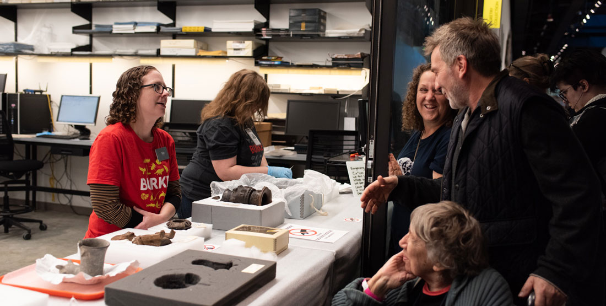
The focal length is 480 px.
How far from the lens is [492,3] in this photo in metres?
3.58

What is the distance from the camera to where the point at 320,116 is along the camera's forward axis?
4930 mm

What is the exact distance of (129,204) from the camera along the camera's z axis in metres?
1.88

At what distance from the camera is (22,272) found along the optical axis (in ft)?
4.17

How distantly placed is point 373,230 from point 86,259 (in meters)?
1.05

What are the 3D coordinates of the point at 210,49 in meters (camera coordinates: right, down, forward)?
(-1.05, -1.18, 5.45)

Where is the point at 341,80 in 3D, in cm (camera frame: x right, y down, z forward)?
(41, -79, 516)

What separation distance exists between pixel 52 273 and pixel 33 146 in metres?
5.14

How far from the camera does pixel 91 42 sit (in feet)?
19.0

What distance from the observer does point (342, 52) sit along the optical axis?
5.02 metres

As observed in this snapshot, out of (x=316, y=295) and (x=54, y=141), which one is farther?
(x=54, y=141)

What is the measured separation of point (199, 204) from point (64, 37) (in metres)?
5.04

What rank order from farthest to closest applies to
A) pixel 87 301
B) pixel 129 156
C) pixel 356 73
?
pixel 356 73
pixel 129 156
pixel 87 301

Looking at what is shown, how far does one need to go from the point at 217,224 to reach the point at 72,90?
16.0 ft

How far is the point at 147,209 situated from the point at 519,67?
6.06 ft

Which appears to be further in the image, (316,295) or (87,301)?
(316,295)

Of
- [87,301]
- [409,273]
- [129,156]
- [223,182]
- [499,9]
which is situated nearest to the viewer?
[87,301]

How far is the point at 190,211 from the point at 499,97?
1950 millimetres

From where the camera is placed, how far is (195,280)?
3.83ft

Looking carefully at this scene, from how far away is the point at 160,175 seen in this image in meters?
2.00

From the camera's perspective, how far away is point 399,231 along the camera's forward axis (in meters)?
1.88

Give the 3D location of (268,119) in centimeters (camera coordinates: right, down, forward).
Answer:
(-39, -37, 527)

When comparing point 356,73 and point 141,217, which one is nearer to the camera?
point 141,217
